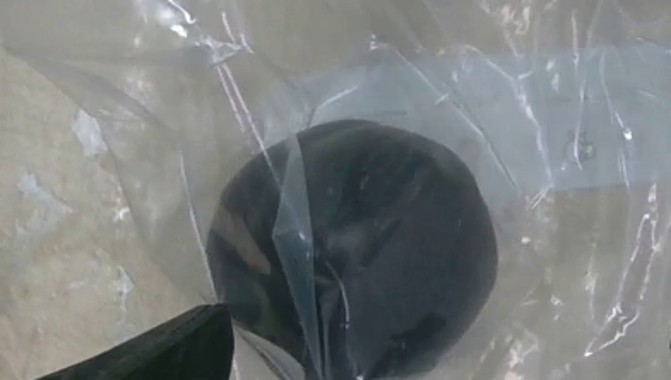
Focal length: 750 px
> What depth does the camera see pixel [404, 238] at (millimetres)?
That's 165 millimetres.
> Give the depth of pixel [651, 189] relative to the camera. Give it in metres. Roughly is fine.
Estimated at 0.20 metres.
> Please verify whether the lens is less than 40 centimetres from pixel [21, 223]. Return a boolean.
True
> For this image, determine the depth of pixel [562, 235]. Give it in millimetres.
I'd estimate 205 millimetres.
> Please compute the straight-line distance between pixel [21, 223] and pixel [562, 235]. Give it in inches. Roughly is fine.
About 6 inches, straight-line.
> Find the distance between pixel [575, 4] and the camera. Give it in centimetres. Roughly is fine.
Its depth is about 20 centimetres.
